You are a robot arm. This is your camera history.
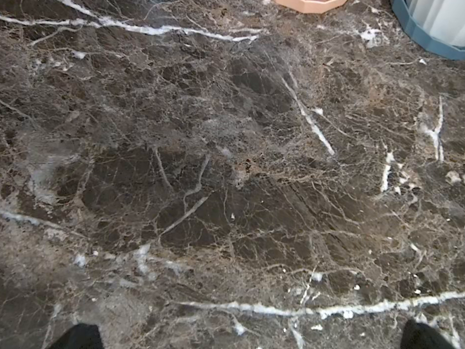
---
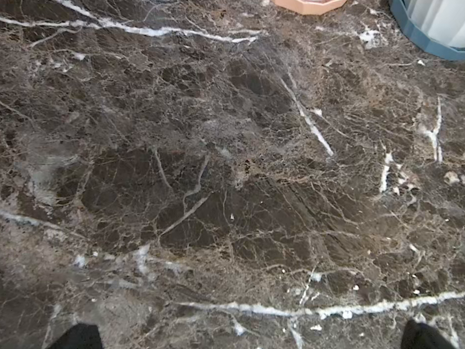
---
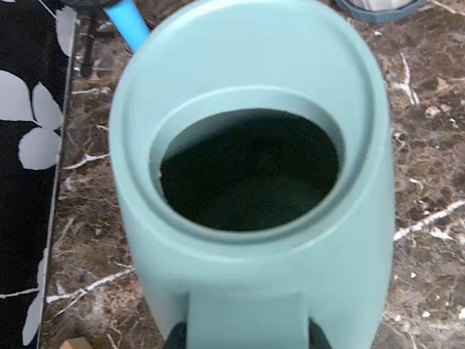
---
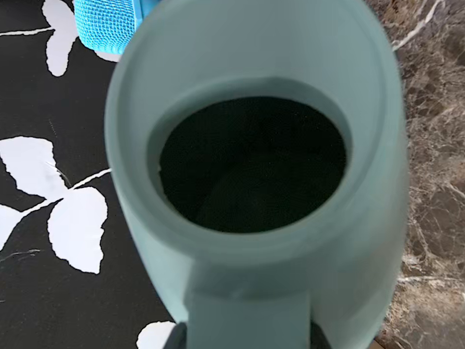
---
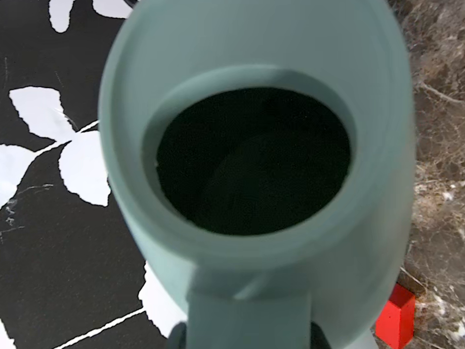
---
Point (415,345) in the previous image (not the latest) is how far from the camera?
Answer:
about 34.2 centimeters
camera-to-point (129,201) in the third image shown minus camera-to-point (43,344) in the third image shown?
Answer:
about -33.7 centimeters
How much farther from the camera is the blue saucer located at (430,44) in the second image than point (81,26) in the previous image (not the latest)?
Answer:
12.2 centimeters
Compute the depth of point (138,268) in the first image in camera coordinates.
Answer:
about 25.4 centimeters
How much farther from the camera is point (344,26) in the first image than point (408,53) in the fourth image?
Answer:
7.2 centimeters
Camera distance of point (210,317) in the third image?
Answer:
about 7.7 centimeters
